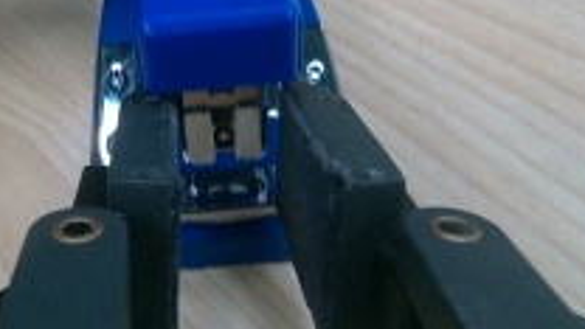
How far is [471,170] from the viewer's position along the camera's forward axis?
14.3 cm

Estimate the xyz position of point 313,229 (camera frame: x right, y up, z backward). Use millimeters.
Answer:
(2, -8, -83)

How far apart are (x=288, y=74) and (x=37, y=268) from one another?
0.042 meters

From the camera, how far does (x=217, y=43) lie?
0.079m

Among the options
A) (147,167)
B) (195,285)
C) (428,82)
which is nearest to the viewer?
(147,167)

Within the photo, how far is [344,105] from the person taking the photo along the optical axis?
93 mm

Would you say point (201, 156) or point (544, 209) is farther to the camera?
point (544, 209)

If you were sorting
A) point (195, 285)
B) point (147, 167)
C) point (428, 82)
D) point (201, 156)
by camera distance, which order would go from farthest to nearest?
point (428, 82), point (195, 285), point (201, 156), point (147, 167)

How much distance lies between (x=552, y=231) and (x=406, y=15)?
0.216 ft

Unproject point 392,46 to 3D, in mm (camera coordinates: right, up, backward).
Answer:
(25, 31, -162)

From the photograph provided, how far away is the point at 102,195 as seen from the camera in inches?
3.08

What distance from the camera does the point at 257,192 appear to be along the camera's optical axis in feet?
0.336

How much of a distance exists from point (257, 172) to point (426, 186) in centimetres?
5.2

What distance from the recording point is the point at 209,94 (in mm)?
91

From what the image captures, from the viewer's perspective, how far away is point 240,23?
7.8 centimetres

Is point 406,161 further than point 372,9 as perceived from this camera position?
No

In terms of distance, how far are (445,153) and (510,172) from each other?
0.014 meters

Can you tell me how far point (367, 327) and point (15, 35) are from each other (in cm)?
12.7

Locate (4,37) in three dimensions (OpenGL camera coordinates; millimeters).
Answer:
(-80, 35, -157)

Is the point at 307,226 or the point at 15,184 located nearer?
the point at 307,226

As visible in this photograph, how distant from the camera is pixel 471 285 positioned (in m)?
0.065

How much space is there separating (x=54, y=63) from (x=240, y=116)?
84mm

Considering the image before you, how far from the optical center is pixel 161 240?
0.074 metres
